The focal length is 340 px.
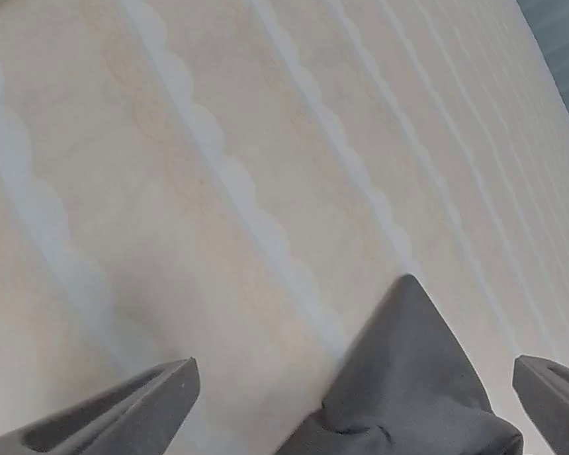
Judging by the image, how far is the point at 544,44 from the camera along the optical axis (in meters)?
1.032

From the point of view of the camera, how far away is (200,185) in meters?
0.151

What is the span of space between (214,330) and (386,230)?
0.124m

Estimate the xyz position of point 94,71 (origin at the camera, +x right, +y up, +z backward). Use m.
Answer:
(-0.083, 0.064, -0.131)

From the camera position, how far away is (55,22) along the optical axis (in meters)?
0.122

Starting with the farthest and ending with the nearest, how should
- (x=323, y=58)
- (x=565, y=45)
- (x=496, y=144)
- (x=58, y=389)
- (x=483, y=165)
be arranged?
(x=565, y=45) → (x=496, y=144) → (x=483, y=165) → (x=323, y=58) → (x=58, y=389)

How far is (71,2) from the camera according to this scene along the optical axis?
12.7cm

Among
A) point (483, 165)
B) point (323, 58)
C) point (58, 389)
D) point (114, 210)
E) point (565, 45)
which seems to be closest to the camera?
point (58, 389)

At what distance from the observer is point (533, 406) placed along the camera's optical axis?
7.3 cm

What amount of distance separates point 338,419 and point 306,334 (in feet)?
0.145

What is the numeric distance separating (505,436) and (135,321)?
267 mm

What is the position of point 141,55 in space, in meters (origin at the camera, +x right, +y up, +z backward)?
(-0.068, 0.076, -0.144)

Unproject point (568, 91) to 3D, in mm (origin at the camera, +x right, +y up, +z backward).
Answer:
(1177, 567, -1054)

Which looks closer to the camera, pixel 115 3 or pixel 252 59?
pixel 115 3

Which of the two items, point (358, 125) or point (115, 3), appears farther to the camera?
point (358, 125)

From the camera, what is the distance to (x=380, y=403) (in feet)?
0.530

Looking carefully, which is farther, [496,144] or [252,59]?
[496,144]

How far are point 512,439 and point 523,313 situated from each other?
151 mm

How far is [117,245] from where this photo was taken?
0.127 metres

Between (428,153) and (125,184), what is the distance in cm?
22.4

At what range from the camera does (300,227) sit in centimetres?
17.6

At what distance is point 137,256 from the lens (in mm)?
130

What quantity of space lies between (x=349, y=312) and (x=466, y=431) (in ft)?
0.374
